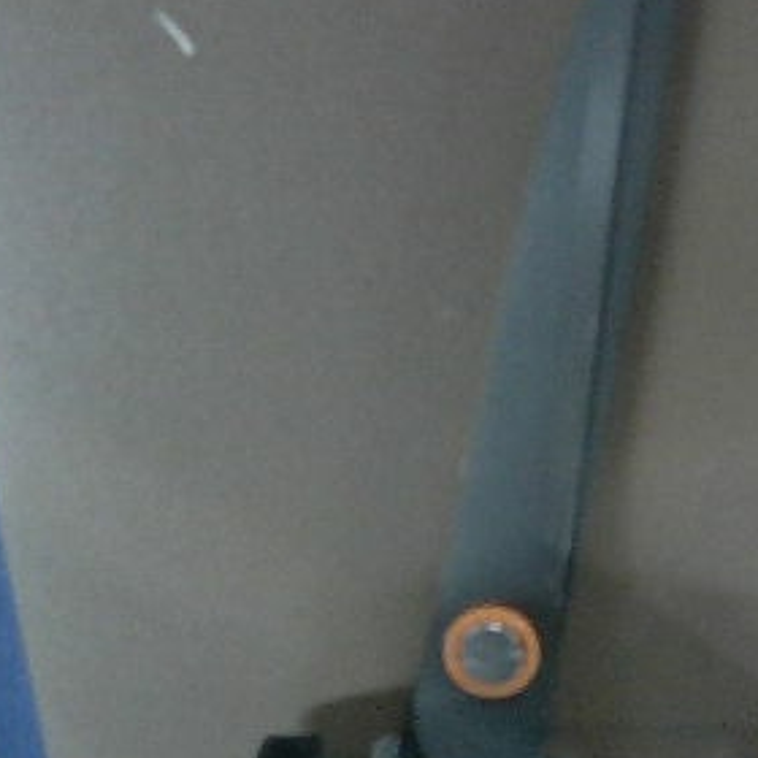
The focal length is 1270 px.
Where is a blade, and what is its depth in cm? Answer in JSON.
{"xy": [564, 296], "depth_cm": 13.0}
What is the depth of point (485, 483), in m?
0.138
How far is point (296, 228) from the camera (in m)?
0.135
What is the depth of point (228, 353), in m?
0.140
